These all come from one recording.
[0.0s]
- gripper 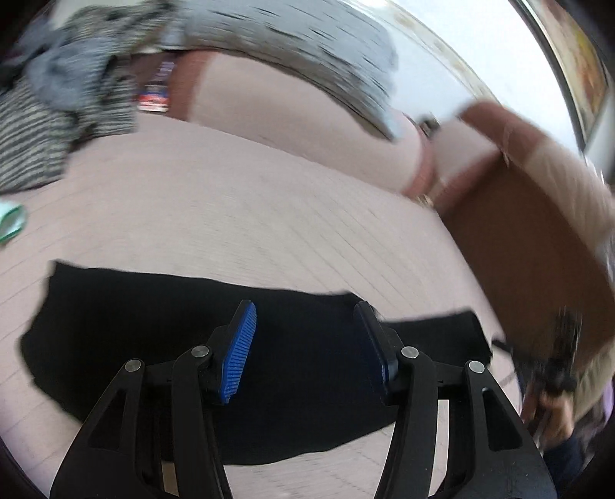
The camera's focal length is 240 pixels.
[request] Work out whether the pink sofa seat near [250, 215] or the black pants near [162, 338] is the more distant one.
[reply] the pink sofa seat
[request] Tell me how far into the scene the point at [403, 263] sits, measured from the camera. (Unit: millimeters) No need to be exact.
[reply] around 416 millimeters
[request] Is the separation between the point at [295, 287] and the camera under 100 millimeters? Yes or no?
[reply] no
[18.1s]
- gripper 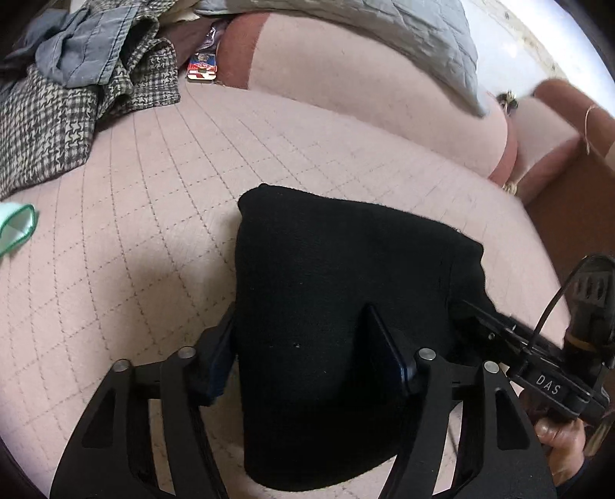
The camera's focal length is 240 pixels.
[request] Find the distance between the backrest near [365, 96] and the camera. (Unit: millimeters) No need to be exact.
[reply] around 382 millimeters
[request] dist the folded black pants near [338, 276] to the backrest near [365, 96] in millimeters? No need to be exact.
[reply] around 429 millimeters
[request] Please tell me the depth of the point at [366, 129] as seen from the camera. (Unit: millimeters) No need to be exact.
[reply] around 364 millimeters
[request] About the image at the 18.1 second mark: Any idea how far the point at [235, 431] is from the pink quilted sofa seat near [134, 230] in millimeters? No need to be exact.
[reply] around 156 millimeters
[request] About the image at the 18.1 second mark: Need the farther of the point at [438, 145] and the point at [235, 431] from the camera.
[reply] the point at [438, 145]
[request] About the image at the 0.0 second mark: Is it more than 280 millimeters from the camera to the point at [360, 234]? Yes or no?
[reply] yes
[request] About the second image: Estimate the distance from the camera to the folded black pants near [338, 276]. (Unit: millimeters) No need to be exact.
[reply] around 115 millimeters
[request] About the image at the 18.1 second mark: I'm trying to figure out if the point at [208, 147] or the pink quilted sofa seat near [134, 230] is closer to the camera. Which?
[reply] the pink quilted sofa seat near [134, 230]
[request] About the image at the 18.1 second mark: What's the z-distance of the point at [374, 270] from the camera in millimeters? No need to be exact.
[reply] around 129 millimeters
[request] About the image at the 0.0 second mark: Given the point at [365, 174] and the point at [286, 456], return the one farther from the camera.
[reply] the point at [365, 174]
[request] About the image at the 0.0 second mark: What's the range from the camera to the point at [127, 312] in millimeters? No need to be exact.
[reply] around 147 millimeters
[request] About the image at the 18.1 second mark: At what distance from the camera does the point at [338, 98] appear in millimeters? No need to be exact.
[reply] around 391 millimeters
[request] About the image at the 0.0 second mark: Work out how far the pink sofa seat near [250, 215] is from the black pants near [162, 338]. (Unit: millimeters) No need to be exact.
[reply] around 205 millimeters
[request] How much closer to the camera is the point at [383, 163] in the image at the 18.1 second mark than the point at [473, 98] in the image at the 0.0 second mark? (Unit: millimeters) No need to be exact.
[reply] 375 millimeters
